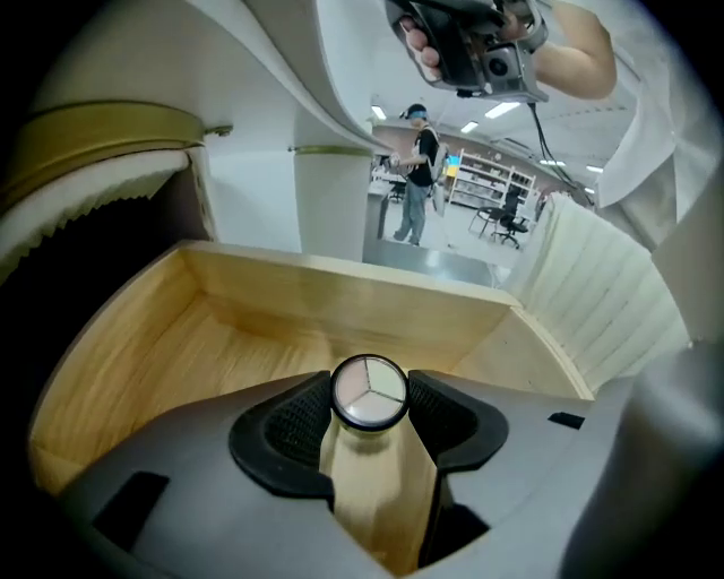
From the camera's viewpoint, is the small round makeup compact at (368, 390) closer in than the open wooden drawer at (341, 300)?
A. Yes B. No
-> A
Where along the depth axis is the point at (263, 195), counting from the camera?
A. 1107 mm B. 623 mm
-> B
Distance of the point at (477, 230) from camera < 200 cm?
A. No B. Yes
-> A
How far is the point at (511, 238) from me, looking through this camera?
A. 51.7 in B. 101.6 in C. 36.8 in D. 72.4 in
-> B
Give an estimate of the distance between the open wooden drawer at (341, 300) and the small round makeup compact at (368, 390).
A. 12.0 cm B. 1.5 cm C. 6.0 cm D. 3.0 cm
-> C
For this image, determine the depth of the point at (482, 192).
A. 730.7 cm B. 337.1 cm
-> B
